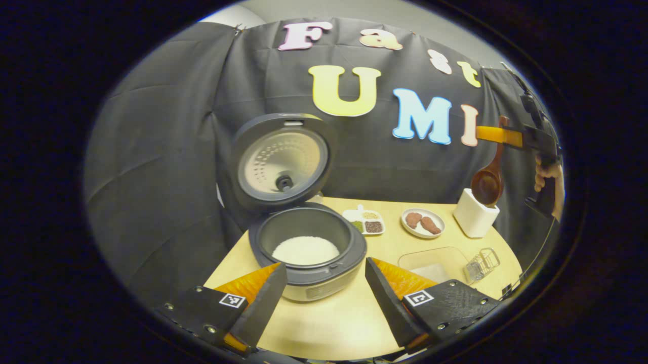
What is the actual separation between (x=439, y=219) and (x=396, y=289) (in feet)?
2.272

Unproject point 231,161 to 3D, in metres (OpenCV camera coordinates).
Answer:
(-0.172, -0.054, 0.256)

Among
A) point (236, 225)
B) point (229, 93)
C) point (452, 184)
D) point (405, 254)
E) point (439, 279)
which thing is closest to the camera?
point (439, 279)

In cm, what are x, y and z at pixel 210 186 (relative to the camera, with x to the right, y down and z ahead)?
(-60.6, -0.6, 69.1)

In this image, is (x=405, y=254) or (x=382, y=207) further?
(x=382, y=207)

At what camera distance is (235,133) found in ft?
2.304

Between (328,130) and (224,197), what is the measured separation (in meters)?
0.848

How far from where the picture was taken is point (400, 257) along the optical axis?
1.432 feet

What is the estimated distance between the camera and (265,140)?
0.909 feet

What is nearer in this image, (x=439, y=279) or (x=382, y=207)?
(x=439, y=279)

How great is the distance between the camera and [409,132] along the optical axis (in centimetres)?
69.5

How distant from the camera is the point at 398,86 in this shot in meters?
0.601

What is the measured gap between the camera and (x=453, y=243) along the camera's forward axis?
0.451 metres

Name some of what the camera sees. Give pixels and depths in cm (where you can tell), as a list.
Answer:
- wooden table [354, 324]
- chopstick holder [475, 213]
- open rice cooker [304, 237]: 46.4 cm
- wooden spoon [489, 177]

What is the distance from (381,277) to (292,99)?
2.663 ft

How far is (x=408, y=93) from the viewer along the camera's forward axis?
23.89 inches

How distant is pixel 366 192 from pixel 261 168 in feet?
2.046

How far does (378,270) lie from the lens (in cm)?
10.8
